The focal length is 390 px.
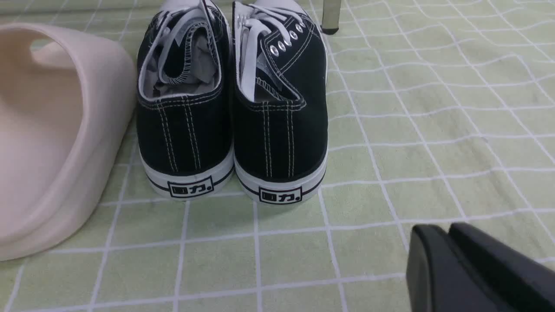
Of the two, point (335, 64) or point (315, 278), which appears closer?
point (315, 278)

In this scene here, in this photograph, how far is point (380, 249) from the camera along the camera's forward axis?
259mm

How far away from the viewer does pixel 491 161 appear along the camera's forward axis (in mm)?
319

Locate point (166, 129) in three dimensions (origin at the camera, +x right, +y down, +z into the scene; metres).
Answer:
(-0.074, -0.021, 0.245)

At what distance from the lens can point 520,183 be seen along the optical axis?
0.302 metres

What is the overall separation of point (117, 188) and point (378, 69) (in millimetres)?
284

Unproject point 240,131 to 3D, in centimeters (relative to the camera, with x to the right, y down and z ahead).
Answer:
(-2.9, -2.0, 25.1)

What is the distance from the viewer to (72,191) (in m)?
0.261

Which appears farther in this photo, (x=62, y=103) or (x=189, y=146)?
(x=62, y=103)

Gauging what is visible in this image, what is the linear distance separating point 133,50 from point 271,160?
28.9cm

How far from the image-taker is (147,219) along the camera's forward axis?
279mm

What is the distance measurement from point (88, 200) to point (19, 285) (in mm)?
65

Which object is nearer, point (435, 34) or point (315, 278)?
point (315, 278)

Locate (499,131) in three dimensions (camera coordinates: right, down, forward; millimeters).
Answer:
(187, -27, 346)

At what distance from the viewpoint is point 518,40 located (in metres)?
0.468

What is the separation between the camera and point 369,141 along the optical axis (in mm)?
337

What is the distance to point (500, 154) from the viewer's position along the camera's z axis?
0.325 meters

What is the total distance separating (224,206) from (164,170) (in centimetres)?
5.0

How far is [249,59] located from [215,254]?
0.415 feet

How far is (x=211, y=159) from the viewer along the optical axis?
27.1 centimetres

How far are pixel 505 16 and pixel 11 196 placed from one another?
0.580 metres
